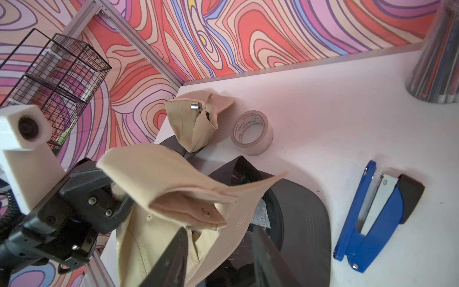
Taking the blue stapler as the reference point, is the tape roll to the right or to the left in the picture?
left

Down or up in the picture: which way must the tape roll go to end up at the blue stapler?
down

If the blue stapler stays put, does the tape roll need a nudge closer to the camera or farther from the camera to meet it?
closer

